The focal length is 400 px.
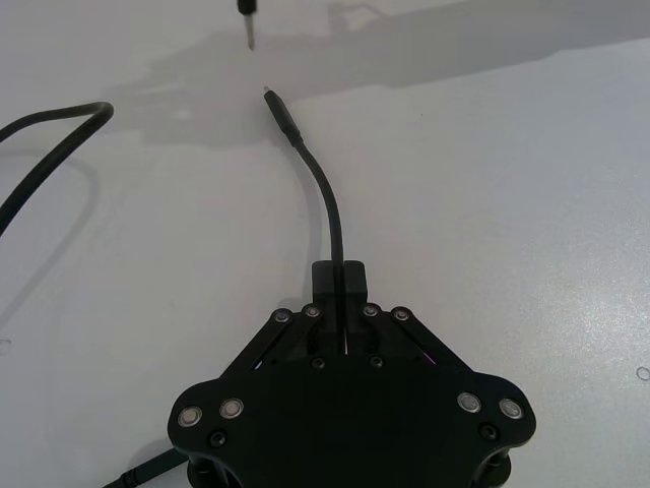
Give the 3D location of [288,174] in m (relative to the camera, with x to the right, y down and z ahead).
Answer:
(-0.021, -0.036, 0.227)

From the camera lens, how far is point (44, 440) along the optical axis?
0.173m

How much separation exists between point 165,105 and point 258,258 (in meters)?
0.123

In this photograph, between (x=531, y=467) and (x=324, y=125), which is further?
(x=324, y=125)

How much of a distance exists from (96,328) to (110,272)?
0.095 ft

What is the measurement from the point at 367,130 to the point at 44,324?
200 mm

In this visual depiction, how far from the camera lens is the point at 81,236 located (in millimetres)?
216

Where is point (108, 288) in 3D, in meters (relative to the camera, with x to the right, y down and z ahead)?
(-0.112, 0.026, 0.203)

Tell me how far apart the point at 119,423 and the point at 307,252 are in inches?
4.54

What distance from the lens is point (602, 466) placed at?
0.540 feet

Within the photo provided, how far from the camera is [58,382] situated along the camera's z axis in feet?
0.604

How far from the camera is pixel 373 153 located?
9.10 inches

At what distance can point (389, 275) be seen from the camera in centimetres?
20.1

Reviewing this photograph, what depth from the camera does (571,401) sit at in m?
0.175

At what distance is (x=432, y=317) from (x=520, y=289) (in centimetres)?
4.7

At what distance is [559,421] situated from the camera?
172 mm

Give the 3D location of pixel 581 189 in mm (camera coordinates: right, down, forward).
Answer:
(140, -27, 218)

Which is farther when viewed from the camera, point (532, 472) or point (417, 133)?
point (417, 133)

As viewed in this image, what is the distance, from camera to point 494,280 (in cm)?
19.9

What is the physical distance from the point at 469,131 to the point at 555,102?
5.9 cm
